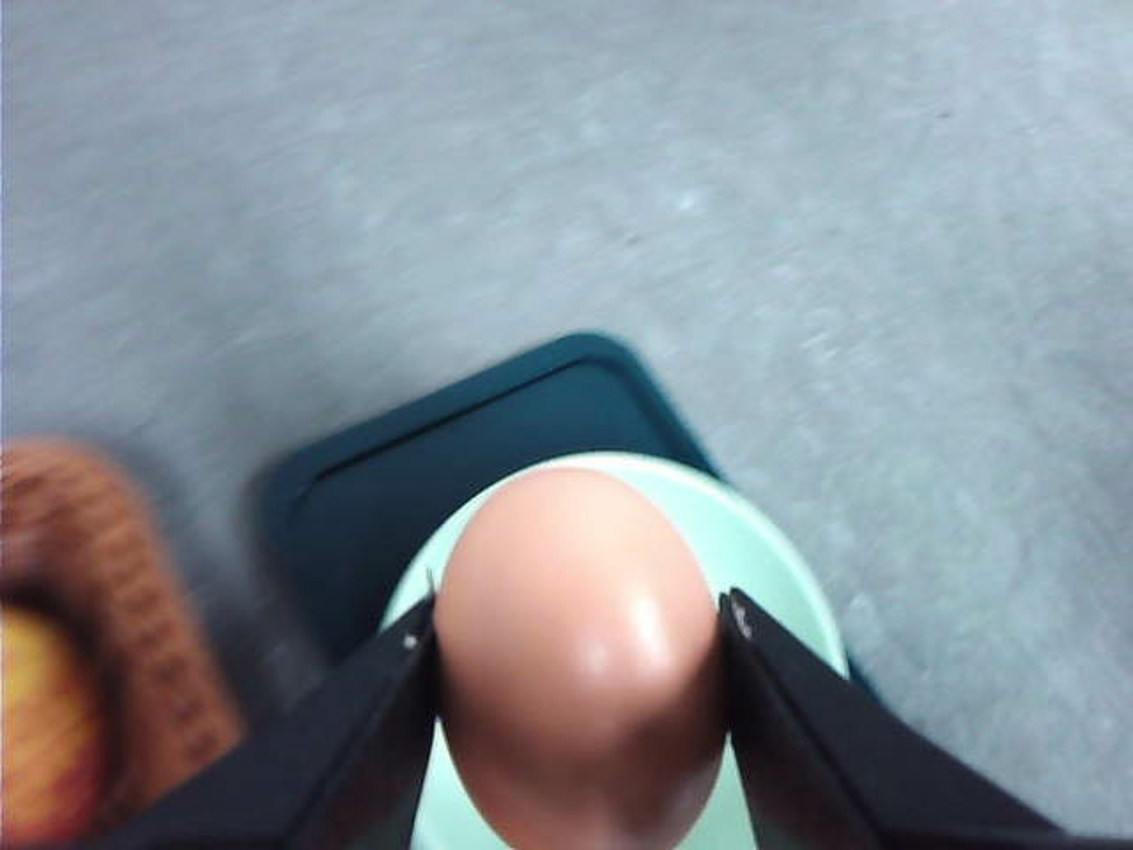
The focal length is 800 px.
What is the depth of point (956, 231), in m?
0.440
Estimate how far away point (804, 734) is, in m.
0.087
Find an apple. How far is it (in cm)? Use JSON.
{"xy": [57, 730], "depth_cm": 19.8}
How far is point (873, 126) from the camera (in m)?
0.469
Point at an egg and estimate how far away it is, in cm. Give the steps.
Position in the image: (576, 611)
Opposite edges: (441, 670), (719, 650)
Span in pixels = √((719 - 441)² + (670 - 650)²) = 279 px
Real span ≈ 3.7 cm
Depth = focal length · real span / span in pixels = 800 · 3.7 / 279 = 10.6 cm
